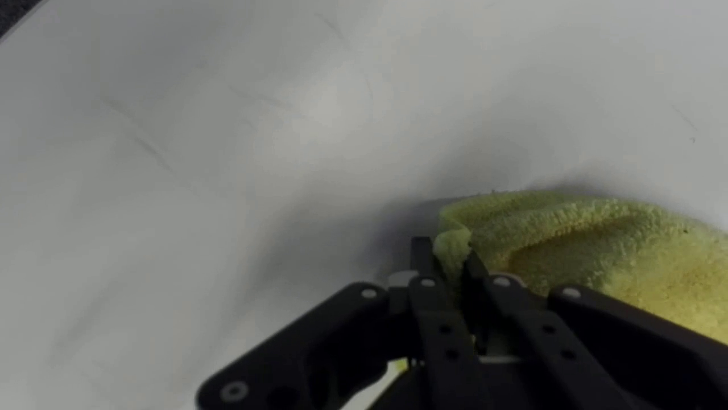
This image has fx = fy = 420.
**Question:** I want to know how far the spot at 422,254 is from the spot at 255,44. Give it in m. Digits only.
**Answer:** 0.11

**Question:** distance camera the spot at 239,204
Give it in m. Digits only.
**Answer:** 0.18

**Question:** Estimate the true distance between the spot at 239,204 and the spot at 118,93. Give it in m. Digits only.
**Answer:** 0.07

**Question:** Is the spot at 77,274 less than 0.4 m away from where the picture was taken?
**Answer:** yes

**Question:** From the spot at 49,321, how far is the spot at 176,258? Give it in m. Digits only.
**Answer:** 0.06

**Question:** Guess how far the spot at 118,93 is from the lens. Give it in m. Digits only.
**Answer:** 0.17

